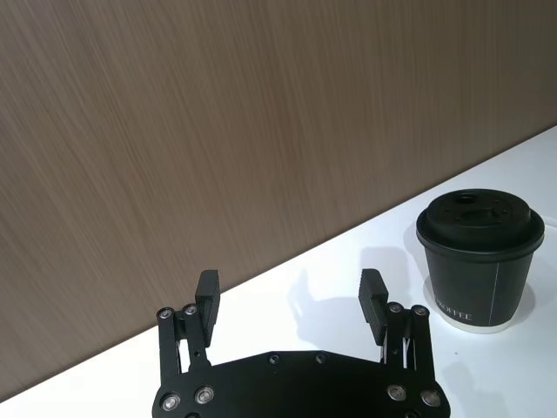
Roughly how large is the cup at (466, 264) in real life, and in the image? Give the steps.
Physical size ≈ 11.8 cm
Edges: (446, 319), (495, 190)
Size in pixels = √((495 - 446)² + (319 - 190)²) = 138 px
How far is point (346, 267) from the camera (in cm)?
41.6
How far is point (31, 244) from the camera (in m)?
0.33
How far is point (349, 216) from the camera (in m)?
0.49
